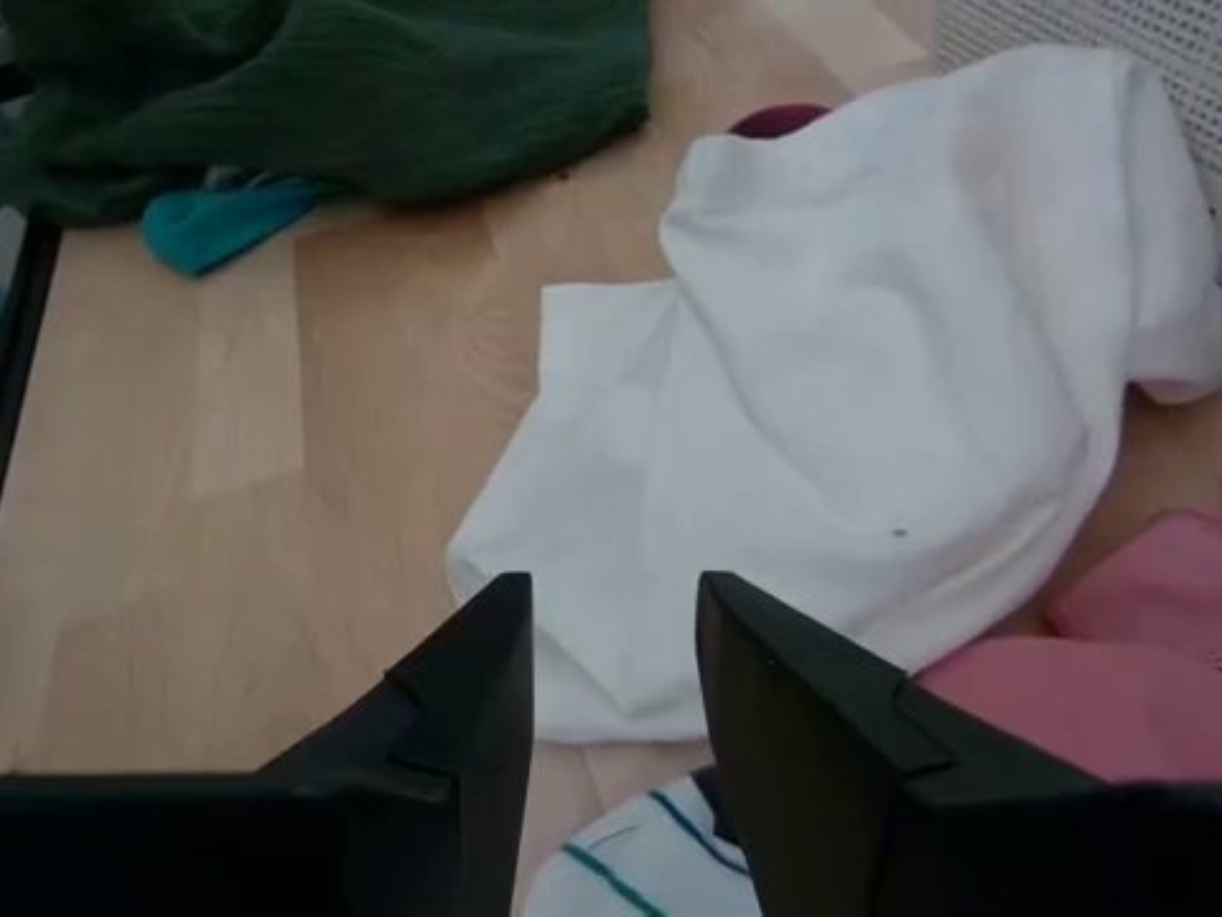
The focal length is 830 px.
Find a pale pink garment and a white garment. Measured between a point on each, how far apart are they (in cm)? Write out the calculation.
Pale pink garment: pixel (1182, 689), depth ≈ 17.2 cm
White garment: pixel (821, 421), depth ≈ 21.9 cm
Difference across the image ≈ 8.4 cm
Depth difference = 21.9 − 17.2 = 4.7 cm
Total distance = √(difference across the image² + depth difference²) = √(8.4² + 4.7²) = 9.6 cm
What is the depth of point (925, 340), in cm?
22.3
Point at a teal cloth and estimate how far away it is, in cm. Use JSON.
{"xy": [204, 225], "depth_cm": 37.3}
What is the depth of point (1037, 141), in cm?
23.3
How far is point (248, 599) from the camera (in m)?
0.262
